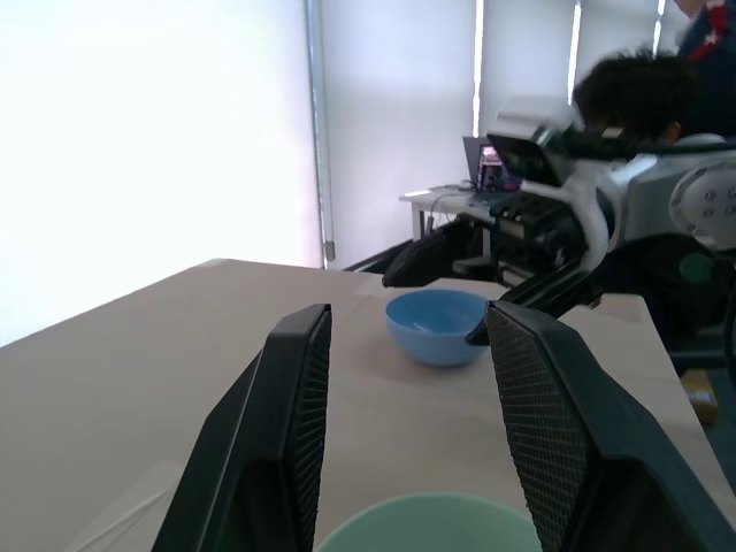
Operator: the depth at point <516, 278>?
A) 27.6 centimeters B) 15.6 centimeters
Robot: A
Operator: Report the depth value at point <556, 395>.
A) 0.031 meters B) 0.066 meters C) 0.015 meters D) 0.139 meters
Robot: B
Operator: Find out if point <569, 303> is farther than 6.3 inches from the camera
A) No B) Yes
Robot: B
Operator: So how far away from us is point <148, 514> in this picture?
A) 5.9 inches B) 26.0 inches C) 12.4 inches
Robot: C
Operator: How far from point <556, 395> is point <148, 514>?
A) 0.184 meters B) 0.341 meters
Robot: B
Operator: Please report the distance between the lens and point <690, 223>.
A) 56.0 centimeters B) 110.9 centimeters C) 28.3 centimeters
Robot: C
